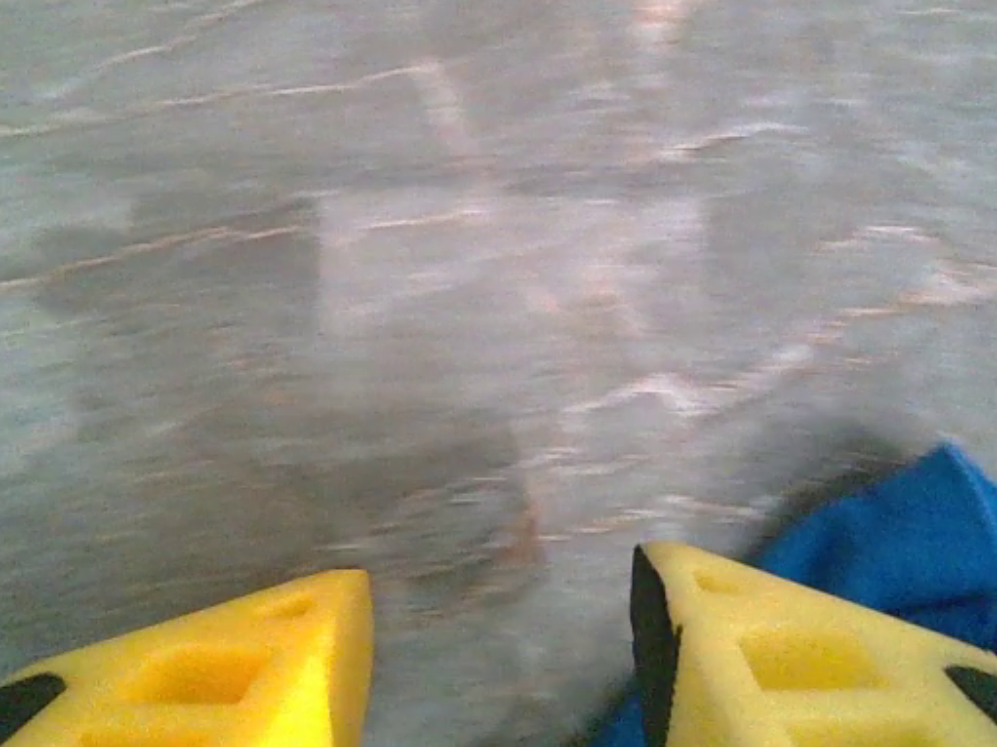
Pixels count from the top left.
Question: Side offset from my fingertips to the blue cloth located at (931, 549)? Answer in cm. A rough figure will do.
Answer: 6 right

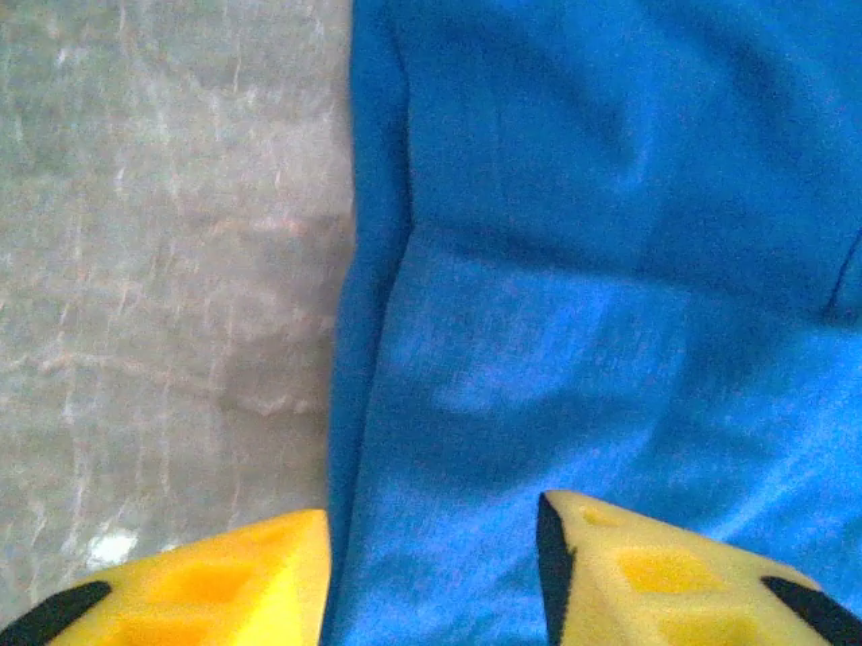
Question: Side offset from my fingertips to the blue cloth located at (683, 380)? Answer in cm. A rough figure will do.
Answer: 6 right

